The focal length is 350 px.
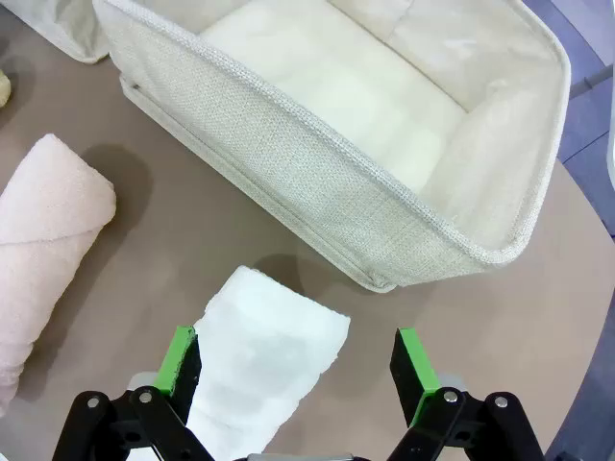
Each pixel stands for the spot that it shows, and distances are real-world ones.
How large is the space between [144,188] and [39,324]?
12.4cm

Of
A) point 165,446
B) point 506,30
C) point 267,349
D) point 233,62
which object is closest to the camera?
point 165,446

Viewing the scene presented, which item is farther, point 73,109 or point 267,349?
point 73,109

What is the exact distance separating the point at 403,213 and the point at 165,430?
130mm

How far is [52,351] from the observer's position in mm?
205

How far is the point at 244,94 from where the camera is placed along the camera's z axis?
0.14 metres

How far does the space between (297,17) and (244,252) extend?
21.6 centimetres

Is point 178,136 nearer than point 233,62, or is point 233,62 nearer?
point 233,62

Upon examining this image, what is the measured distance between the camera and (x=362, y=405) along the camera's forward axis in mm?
248

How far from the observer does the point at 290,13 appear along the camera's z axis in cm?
27.5

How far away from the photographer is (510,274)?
288 millimetres

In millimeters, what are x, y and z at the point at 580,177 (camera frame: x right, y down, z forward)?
(1338, -291, 1318)

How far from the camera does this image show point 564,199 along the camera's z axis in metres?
0.32

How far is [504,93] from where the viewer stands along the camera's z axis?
0.25m

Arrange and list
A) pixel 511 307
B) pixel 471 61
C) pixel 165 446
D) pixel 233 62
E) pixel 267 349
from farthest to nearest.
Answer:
pixel 511 307
pixel 471 61
pixel 267 349
pixel 233 62
pixel 165 446

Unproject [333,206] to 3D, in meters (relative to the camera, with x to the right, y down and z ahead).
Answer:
(0.014, -0.016, 0.189)

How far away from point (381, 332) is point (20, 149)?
1.100ft

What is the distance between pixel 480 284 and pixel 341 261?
0.13 meters

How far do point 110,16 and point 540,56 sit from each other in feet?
1.00

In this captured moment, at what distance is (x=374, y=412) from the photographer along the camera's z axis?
0.25 m

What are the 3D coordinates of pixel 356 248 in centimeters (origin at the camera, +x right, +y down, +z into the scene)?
(3.1, 0.7, 22.1)

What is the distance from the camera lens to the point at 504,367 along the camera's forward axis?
278mm

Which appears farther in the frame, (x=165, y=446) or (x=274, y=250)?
(x=274, y=250)
